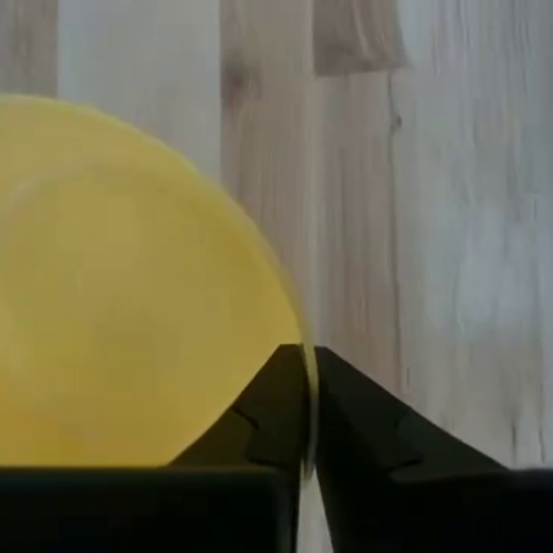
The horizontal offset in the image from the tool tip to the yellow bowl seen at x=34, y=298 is 3 inches left.
